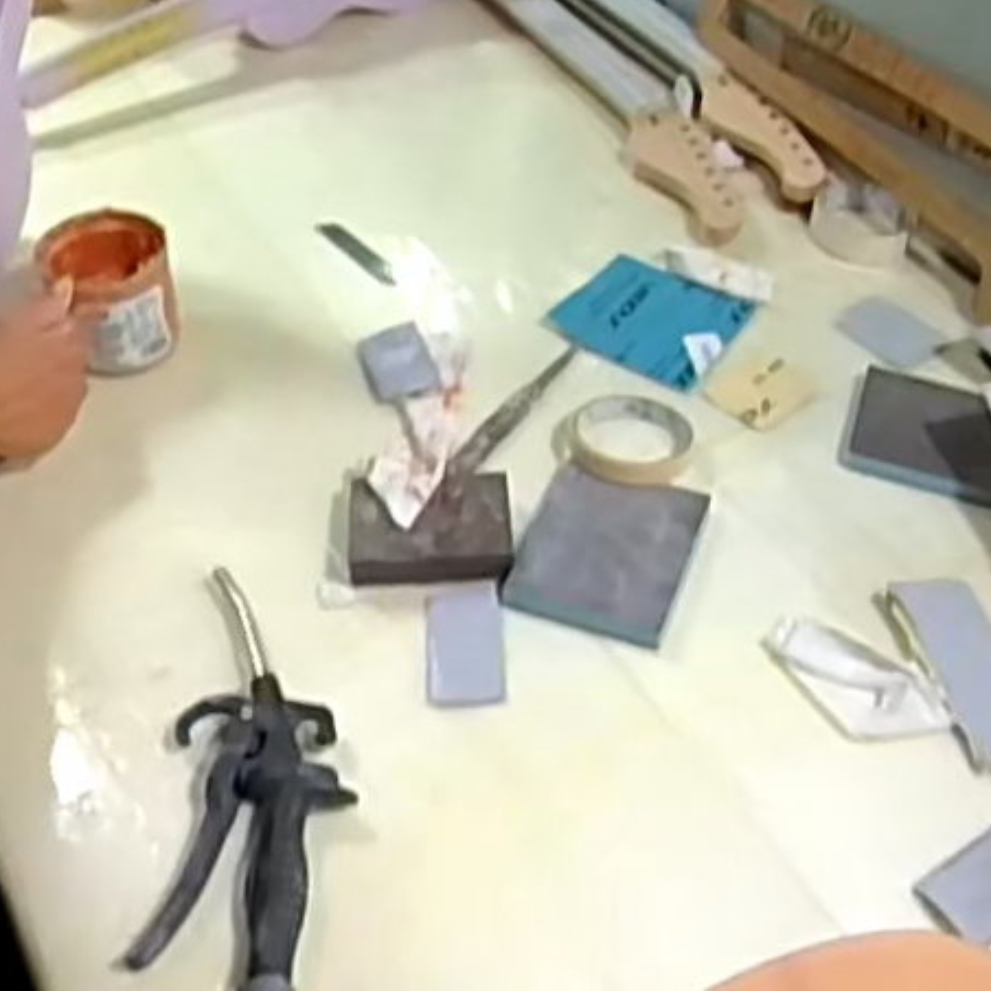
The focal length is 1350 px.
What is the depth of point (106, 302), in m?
0.89
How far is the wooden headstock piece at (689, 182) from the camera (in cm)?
113.2
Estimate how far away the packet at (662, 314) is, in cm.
100.9
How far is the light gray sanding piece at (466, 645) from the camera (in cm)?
76.9
